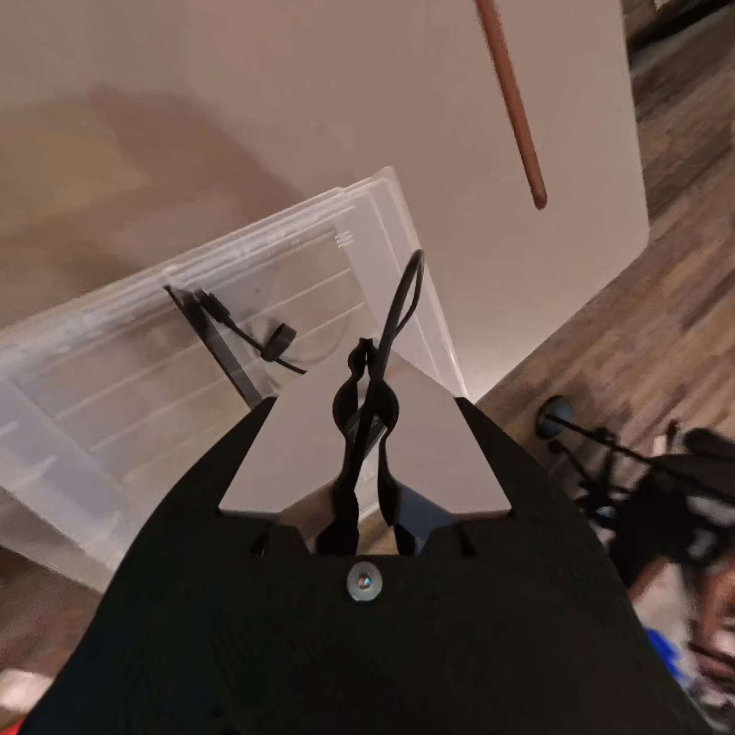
Is the surface at <139, 198> in excess of 6 inches from the lens? True or false? True.
is the surface at <647, 26> more distant from the lens than the surface at <336, 32>
True or false? True.
Can you tell if the surface at <528, 352> is more than 30 inches away from the camera? True or false? False.
Is the surface at <114, 5> less than 20 inches away from where the picture was taken? True or false? True.
Guess how far the surface at <647, 661> is from the lens. Use inches. Tell me briefly. Somewhere near 2 inches.
Please estimate how far the surface at <647, 661> lies from the surface at <139, 198>. Use inches. Tell me briefly. Approximately 12 inches.
